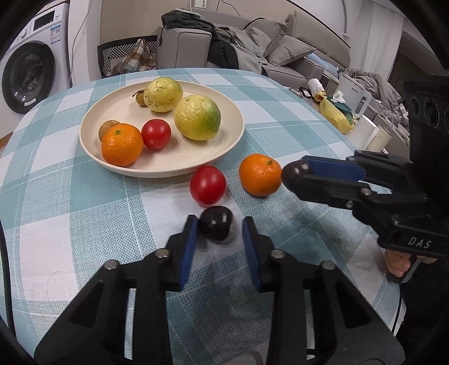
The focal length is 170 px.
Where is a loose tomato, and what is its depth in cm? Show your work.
Position in the image: (208, 184)
Edges: (194, 199), (221, 171)
Apparent size = √((221 - 194)² + (199 - 171)²) = 39 px
Actual size ≈ 3.0 cm
Depth = focal length × actual size / apparent size = 170 × 3.0 / 39 = 13.1 cm
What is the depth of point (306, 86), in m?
1.253
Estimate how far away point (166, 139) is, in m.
0.159
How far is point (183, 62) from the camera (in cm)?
76.0
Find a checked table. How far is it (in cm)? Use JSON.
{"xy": [84, 202], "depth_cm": 11.8}
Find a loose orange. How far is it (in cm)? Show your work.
Position in the image: (260, 175)
Edges: (244, 159), (276, 191)
Apparent size = √((276 - 244)² + (191 - 159)²) = 45 px
Actual size ≈ 4.0 cm
Depth = focal length × actual size / apparent size = 170 × 4.0 / 45 = 15.1 cm
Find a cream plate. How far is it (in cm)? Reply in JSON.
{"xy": [230, 146], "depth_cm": 15.5}
